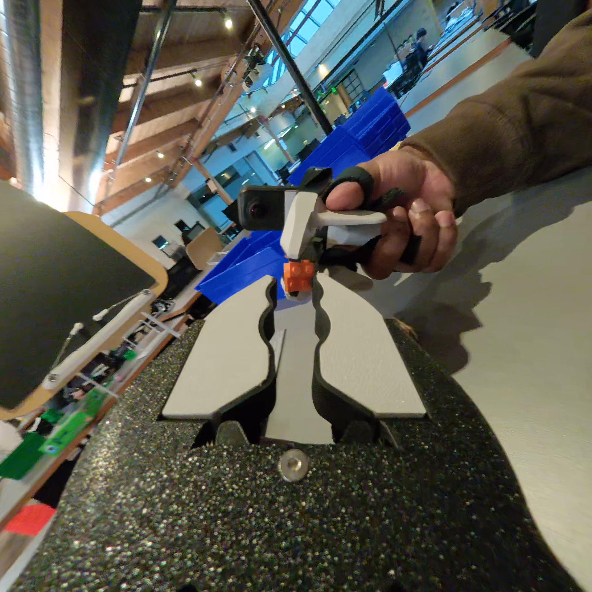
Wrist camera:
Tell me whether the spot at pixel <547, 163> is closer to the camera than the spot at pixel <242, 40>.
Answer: Yes
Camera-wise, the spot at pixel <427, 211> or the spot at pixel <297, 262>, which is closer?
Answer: Going with the spot at pixel <297, 262>.
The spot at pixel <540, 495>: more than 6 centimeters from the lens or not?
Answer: Yes
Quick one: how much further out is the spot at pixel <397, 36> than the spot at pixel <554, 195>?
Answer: My estimate is 467.8 centimeters.
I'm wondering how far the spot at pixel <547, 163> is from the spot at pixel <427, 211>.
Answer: About 14.0 centimeters.
